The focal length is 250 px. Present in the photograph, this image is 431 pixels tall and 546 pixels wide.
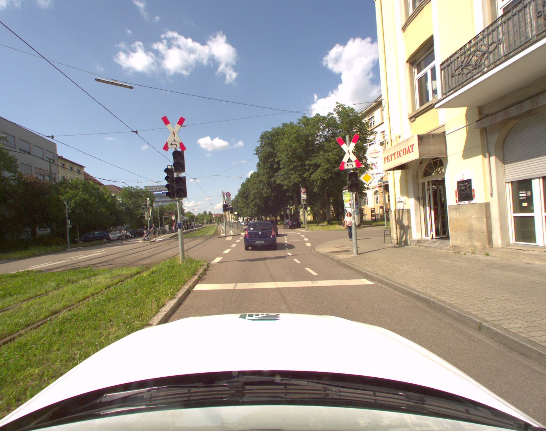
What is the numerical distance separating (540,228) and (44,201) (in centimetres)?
3761

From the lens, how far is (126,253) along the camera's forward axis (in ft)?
46.1

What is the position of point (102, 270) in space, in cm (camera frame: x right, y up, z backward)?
(-611, -193, -842)

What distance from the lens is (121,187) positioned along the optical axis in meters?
62.1

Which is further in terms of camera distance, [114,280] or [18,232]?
[18,232]

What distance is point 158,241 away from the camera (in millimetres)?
24838

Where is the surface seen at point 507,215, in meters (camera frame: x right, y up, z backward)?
(6.22, -0.01, -7.14)

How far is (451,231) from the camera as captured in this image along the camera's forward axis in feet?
27.7

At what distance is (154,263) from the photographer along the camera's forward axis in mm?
9473

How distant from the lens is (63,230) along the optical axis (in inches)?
1264

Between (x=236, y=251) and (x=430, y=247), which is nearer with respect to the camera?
(x=430, y=247)

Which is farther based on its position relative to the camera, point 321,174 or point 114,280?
point 321,174

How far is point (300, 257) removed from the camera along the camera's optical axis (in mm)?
10134

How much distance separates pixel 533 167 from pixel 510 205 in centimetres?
106

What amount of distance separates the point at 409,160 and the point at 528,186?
3.02 m

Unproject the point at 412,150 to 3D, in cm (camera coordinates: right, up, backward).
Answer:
(460, 212, -871)

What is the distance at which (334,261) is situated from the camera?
9.26m

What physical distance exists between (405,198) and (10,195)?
35.0m

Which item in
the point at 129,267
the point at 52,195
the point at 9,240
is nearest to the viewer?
the point at 129,267

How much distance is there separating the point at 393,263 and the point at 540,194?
3.58 meters

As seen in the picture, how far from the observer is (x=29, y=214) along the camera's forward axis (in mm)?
24406

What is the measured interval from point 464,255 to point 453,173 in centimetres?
258

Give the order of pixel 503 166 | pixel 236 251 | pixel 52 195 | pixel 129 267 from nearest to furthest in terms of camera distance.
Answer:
1. pixel 503 166
2. pixel 129 267
3. pixel 236 251
4. pixel 52 195
